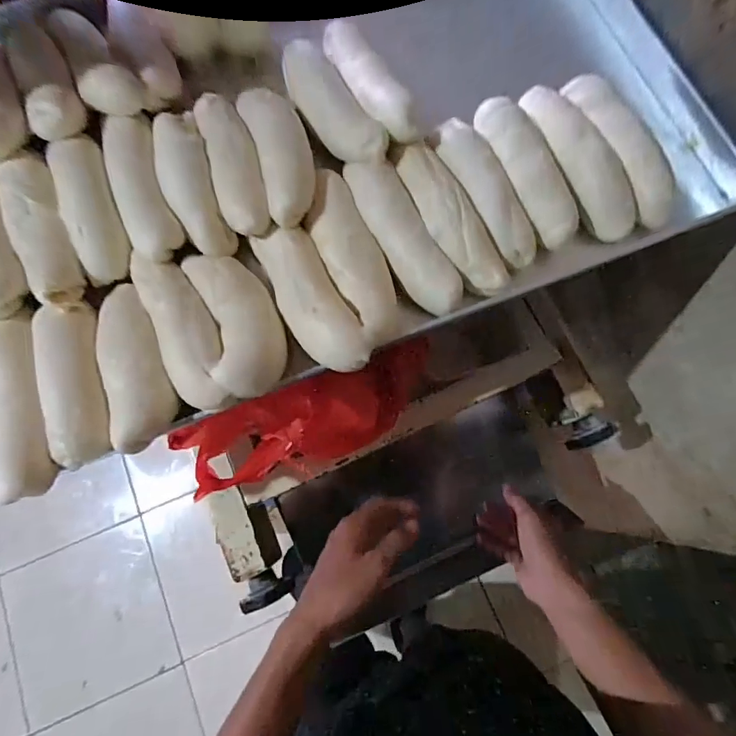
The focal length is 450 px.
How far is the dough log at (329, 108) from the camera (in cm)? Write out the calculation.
Opposite edges: (287, 43), (378, 157)
Real size ≈ 13.0 cm
Apparent size = √((378 - 287)² + (157 - 43)²) = 146 px
Distance = focal length · real size / apparent size = 450 · 13.0 / 146 = 40.1 cm
